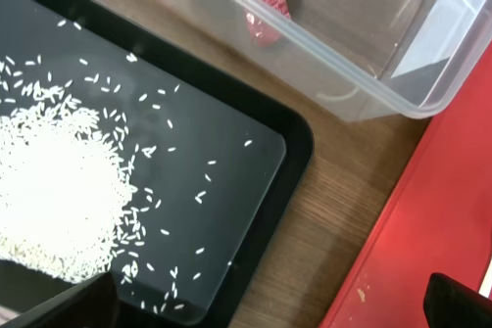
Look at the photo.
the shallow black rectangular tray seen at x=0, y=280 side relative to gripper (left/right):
Left.
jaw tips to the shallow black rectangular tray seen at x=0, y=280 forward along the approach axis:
3 in.
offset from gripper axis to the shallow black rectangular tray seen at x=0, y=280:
Left: 7 in, down: 3 in.
